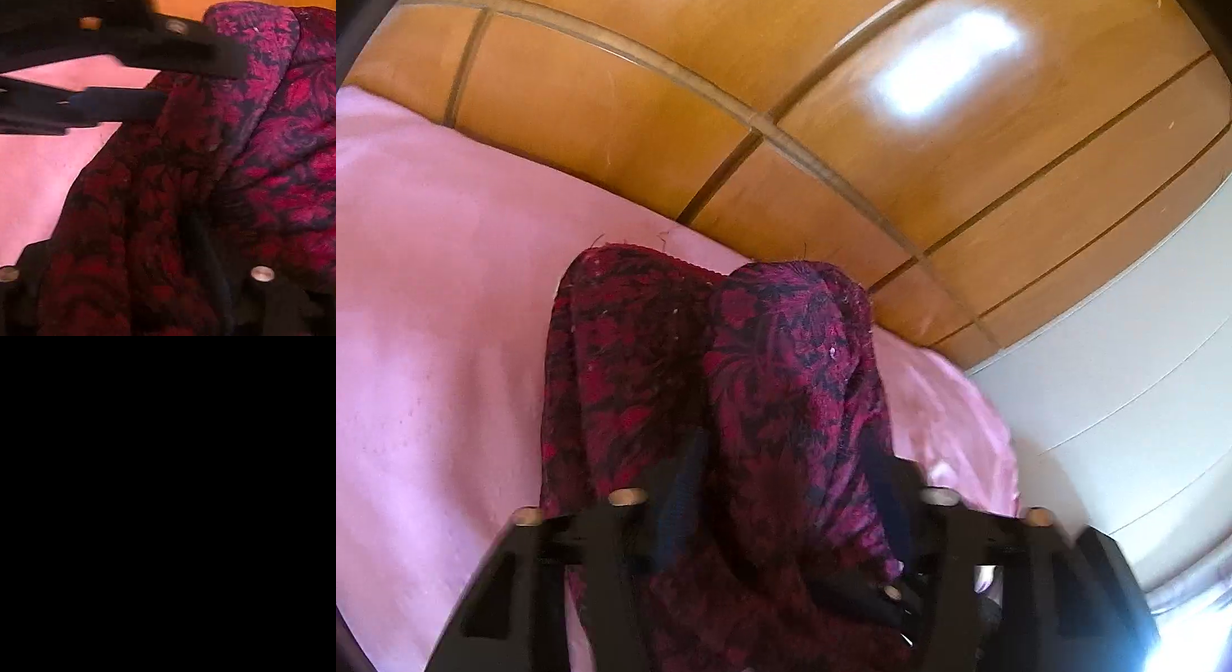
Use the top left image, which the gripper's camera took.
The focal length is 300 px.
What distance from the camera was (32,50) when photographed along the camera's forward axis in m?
0.072

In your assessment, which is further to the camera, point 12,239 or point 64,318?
point 12,239

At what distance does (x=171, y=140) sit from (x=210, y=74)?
0.049 m

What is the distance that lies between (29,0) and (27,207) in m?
0.272

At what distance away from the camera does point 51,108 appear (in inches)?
5.15

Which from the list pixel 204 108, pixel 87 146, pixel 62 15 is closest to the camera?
pixel 62 15

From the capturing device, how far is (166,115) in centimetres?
14.3

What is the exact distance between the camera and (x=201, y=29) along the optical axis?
0.083 metres

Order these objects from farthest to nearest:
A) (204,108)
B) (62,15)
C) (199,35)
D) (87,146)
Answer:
1. (87,146)
2. (204,108)
3. (199,35)
4. (62,15)

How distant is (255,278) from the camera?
7.8cm

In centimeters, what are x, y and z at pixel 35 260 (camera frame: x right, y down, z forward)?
(-4.0, 3.0, 8.5)

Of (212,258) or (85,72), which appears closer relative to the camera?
(212,258)

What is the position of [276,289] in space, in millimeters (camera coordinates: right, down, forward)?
(30, 33, 74)

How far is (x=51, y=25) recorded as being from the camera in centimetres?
6.5

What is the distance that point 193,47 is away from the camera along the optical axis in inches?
3.31

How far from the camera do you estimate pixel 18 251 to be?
0.250 m

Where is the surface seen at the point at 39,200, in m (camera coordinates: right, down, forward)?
(-0.131, 0.035, 0.293)

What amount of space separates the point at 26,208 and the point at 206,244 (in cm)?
24.8

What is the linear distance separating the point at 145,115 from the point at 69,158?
21.4 centimetres

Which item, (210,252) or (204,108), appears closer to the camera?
(210,252)

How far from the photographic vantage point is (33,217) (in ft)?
0.910

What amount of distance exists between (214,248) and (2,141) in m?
0.376

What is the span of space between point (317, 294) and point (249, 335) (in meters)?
0.024
